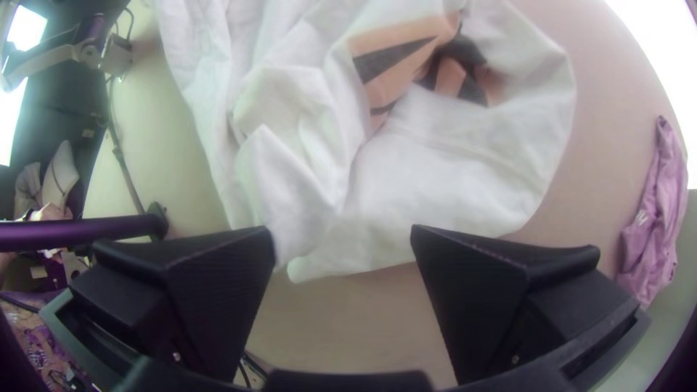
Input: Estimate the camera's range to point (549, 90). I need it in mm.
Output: Roughly 164 mm.
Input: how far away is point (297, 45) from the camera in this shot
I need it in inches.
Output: Around 7.0 in.
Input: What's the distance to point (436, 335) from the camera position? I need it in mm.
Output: Roughly 186 mm.
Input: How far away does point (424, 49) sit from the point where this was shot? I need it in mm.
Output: About 164 mm.
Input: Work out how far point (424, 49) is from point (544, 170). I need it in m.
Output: About 0.142 m.
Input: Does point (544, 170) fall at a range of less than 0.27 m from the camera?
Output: Yep
